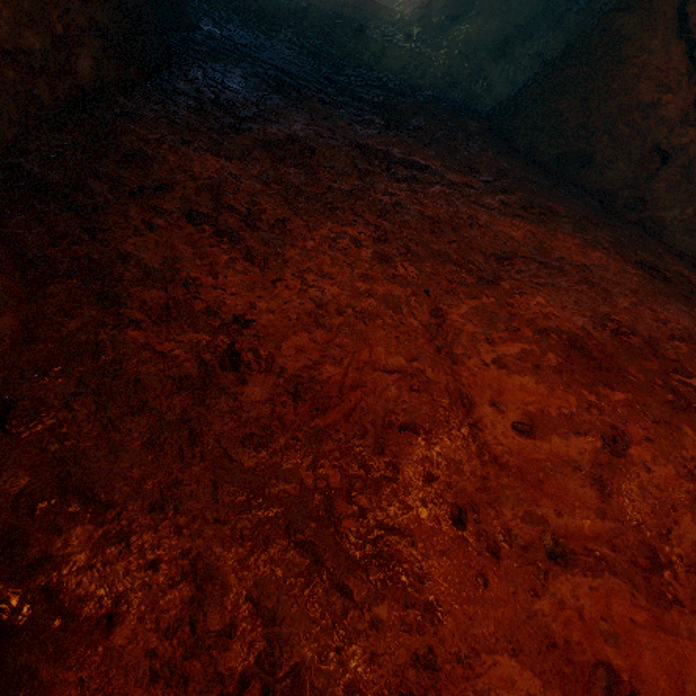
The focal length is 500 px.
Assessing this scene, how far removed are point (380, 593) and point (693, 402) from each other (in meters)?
1.71

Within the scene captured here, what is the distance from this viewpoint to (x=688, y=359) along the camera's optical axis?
2.47m

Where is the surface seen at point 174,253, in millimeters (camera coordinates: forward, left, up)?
(2038, 723, 401)

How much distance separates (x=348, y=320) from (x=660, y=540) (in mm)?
1325

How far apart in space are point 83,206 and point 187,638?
1.69m

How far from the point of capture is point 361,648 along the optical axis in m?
1.28

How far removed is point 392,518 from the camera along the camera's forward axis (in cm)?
153

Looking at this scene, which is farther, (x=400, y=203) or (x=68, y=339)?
(x=400, y=203)

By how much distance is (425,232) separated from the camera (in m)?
2.83

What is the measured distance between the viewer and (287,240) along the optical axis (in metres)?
2.39

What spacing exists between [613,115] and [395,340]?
12.0ft

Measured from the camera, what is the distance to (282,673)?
46.4 inches

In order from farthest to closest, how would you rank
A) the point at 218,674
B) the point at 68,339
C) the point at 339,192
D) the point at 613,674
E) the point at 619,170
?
1. the point at 619,170
2. the point at 339,192
3. the point at 68,339
4. the point at 613,674
5. the point at 218,674

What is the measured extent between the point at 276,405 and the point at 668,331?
2145mm

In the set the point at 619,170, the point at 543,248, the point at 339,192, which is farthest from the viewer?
the point at 619,170

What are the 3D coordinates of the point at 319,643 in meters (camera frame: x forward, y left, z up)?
(1.24, 0.07, -0.68)

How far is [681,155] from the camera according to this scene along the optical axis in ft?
13.0

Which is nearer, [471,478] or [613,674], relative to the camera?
[613,674]

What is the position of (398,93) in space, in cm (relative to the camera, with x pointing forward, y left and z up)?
(482, -51, 257)

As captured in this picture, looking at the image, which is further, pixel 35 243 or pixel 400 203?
pixel 400 203

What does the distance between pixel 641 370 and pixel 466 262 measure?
0.98m

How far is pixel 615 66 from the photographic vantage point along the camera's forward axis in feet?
14.2

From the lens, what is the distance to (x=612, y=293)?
2.83 metres
